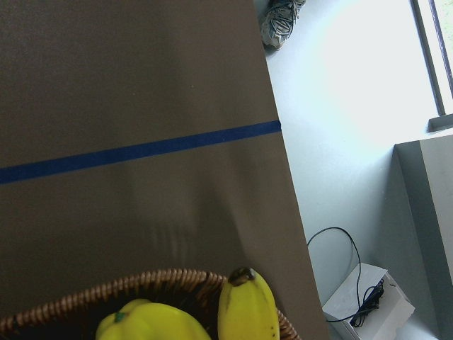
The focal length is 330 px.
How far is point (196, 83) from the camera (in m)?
0.260
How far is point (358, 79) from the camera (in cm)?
124.0
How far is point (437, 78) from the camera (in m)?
1.398
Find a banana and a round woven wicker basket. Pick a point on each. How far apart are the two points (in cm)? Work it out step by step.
Banana: pixel (248, 315), depth ≈ 18.4 cm
Round woven wicker basket: pixel (73, 316), depth ≈ 18.9 cm
Difference across the image ≈ 10.1 cm
Depth difference = 18.9 - 18.4 = 0.5 cm
Distance = sqrt(difference across the image^2 + depth difference^2) = sqrt(10.1^2 + 0.5^2) = 10.1 cm
